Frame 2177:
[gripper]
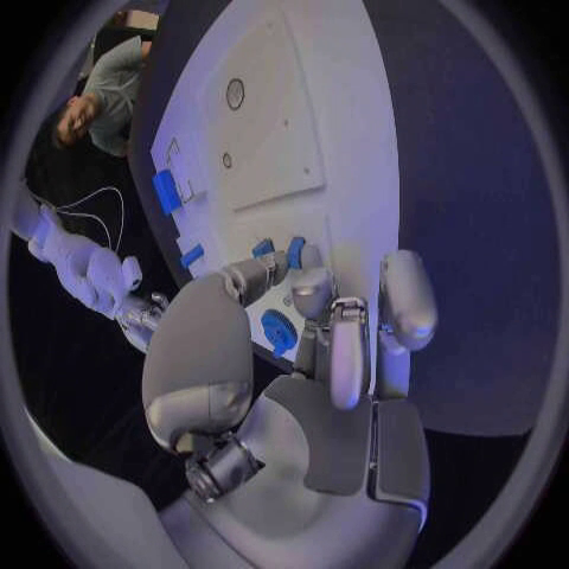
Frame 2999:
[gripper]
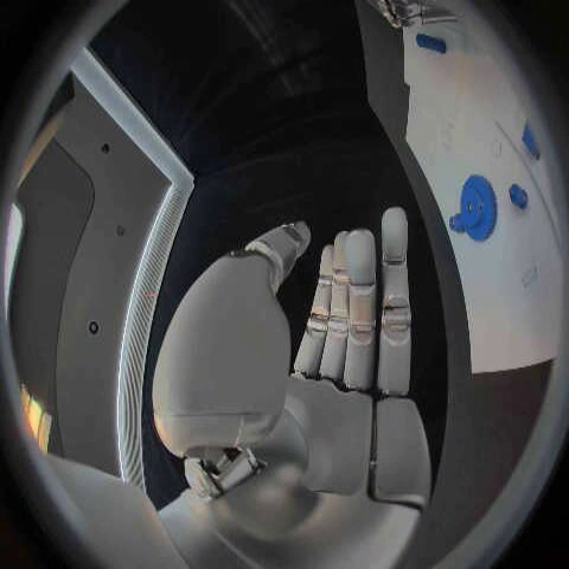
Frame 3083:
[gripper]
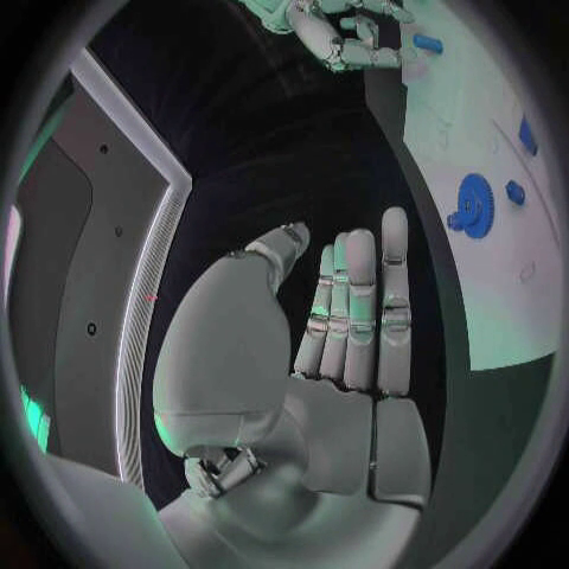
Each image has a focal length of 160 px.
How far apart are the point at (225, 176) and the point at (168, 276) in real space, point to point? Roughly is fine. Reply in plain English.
The distance is about 800 millimetres.

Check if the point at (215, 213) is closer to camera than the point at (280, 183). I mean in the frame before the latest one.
No.

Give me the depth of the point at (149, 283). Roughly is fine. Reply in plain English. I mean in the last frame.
Roughly 1093 millimetres from the viewpoint.

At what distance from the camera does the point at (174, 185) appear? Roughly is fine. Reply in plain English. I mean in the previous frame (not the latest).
Looks like 1264 millimetres.

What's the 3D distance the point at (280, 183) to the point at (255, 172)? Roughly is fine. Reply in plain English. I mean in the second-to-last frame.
It comes to 255 millimetres.

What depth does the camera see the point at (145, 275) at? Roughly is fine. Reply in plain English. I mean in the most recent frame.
Looks like 1067 millimetres.

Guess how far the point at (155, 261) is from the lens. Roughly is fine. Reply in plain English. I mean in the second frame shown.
It's 1139 millimetres away.

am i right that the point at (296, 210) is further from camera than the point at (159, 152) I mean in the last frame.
No.

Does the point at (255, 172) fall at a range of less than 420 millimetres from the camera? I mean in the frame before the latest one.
No.

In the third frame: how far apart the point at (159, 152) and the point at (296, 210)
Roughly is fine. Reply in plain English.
Approximately 1555 millimetres.

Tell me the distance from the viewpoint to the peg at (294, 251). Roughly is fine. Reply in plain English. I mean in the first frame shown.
Roughly 126 millimetres from the viewpoint.

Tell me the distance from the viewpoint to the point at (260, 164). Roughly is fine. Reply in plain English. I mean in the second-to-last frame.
960 millimetres.

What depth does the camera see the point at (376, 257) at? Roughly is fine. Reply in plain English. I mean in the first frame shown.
111 millimetres from the camera.

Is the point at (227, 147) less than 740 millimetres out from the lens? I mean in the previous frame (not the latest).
No.

